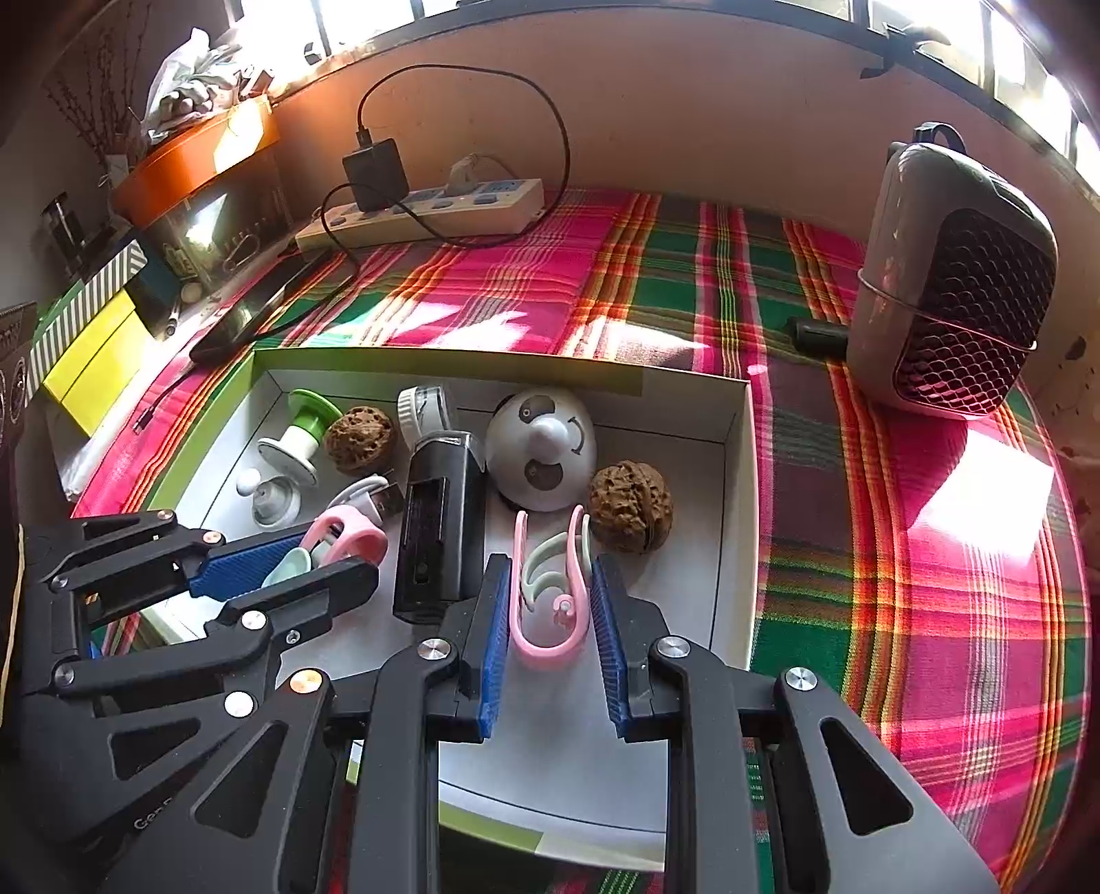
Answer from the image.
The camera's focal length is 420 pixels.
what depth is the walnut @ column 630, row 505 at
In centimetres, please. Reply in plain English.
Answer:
In this image, the depth of the walnut @ column 630, row 505 is roughly 12.5 cm.
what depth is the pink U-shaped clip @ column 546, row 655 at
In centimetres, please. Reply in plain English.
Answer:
In this image, the depth of the pink U-shaped clip @ column 546, row 655 is roughly 10.3 cm.
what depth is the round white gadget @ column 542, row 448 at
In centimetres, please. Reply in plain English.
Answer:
In this image, the depth of the round white gadget @ column 542, row 448 is roughly 14.2 cm.
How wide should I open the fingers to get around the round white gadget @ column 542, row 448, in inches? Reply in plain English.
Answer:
In reality, the round white gadget @ column 542, row 448 is 1.6 in wide.
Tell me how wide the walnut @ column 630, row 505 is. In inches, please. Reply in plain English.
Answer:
The estimated width of the walnut @ column 630, row 505 is 1.0 in.
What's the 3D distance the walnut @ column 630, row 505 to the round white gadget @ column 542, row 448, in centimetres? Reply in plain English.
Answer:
The distance of the walnut @ column 630, row 505 from the round white gadget @ column 542, row 448 is about 3.6 cm.
